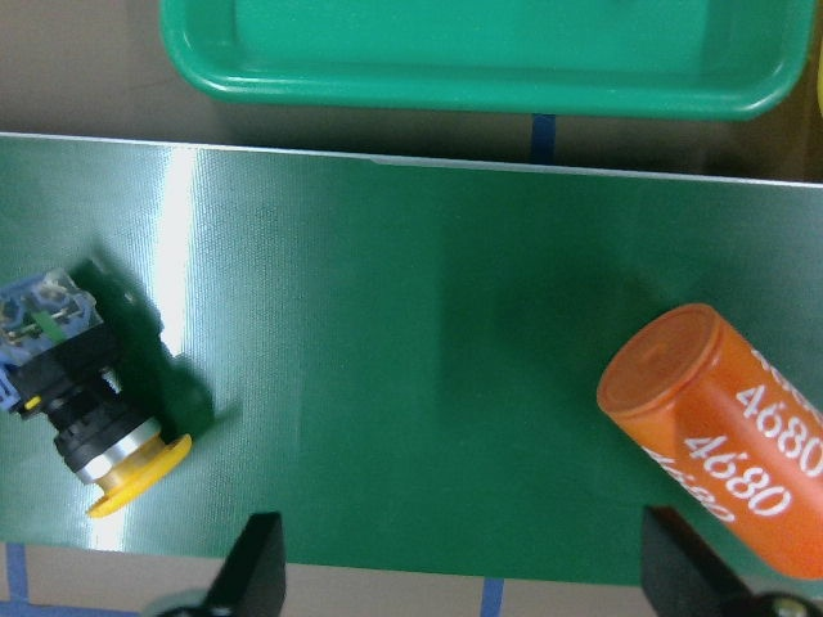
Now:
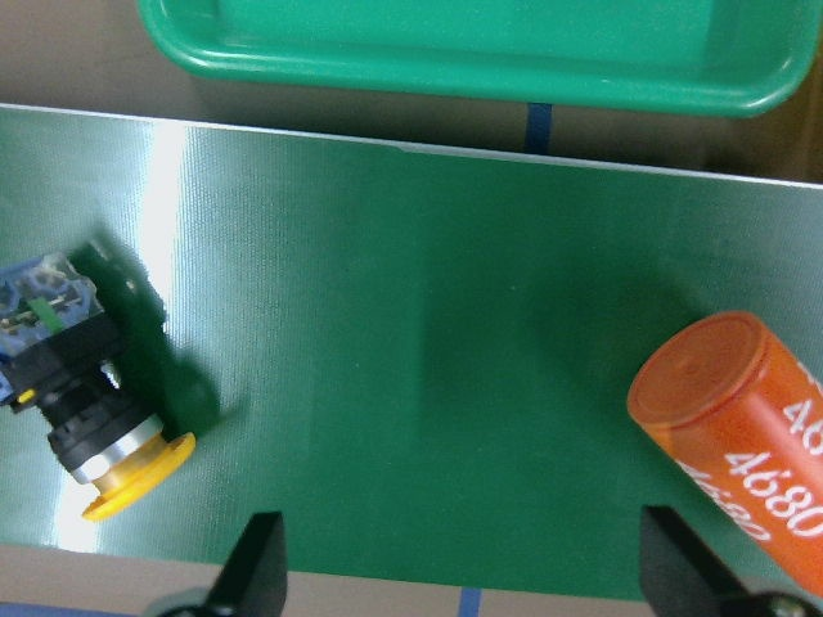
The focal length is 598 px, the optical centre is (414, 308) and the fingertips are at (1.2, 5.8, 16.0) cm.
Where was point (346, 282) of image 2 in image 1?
[336, 290]
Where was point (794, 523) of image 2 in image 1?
[754, 503]
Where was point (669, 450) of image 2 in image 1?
[635, 437]
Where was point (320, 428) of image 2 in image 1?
[310, 428]
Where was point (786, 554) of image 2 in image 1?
[751, 534]
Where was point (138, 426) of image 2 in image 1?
[137, 428]
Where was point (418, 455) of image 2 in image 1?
[404, 450]
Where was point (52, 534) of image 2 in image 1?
[63, 533]
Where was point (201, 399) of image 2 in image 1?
[197, 402]
